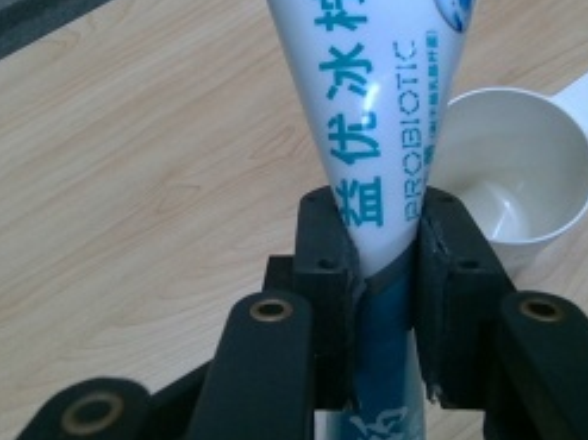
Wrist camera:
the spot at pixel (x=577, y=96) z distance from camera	223 mm.
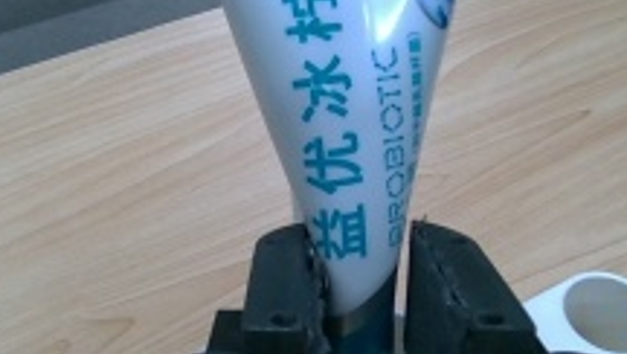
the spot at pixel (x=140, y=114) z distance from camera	327 mm.
